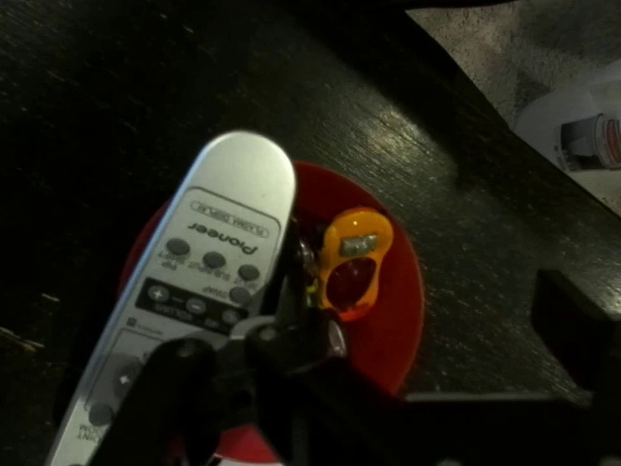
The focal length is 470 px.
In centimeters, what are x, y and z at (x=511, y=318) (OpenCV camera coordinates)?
(11.4, 4.8, 26.4)

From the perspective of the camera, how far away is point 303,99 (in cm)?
23.6

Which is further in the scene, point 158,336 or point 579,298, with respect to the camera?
point 158,336

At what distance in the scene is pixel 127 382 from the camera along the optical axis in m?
0.149

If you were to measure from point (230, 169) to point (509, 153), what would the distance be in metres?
0.178

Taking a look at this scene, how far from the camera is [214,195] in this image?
0.508 feet

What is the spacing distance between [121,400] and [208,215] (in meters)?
0.063

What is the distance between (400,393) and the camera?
25.0 centimetres

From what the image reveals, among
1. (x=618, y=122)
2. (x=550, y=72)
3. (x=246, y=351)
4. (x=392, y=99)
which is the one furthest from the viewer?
(x=550, y=72)

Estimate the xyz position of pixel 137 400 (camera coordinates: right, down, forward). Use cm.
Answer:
(-3.4, 3.3, 9.6)

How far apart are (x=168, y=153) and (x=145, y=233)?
0.196 ft

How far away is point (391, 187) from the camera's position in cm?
24.8

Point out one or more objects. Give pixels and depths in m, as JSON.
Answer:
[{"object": "dark table", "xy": [14, 162], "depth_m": 0.206}, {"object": "silver remote", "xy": [233, 207], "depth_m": 0.156}, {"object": "red cup", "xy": [402, 310], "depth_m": 0.208}]

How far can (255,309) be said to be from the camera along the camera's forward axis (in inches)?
6.22

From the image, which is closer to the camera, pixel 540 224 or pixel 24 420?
pixel 24 420

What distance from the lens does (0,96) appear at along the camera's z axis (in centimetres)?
20.5

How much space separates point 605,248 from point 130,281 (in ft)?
0.884

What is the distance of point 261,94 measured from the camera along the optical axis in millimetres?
231
